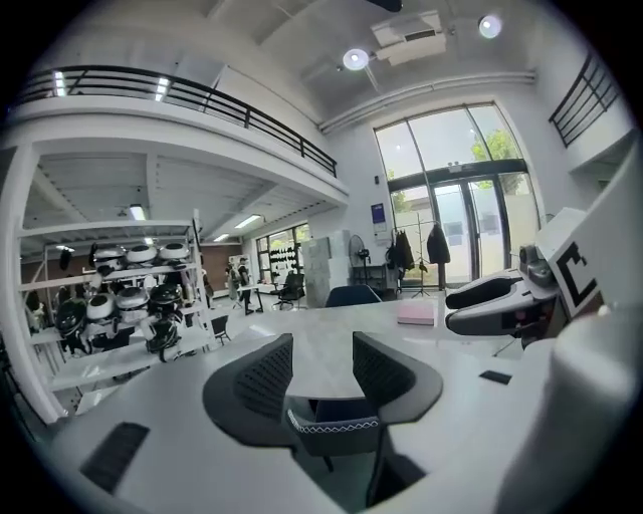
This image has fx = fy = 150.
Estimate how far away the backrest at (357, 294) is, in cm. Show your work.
Physical span: about 34.5 cm
Edge pixels: (329, 297), (375, 293)
Span in pixels = sqrt((375 - 329)^2 + (297 - 293)^2) = 46 px
Distance from the camera = focal length * physical span / span in pixels = 150 * 34.5 / 46 = 112.5 cm
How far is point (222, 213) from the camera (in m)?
3.620
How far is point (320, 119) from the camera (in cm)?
355.9
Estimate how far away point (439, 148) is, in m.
2.630
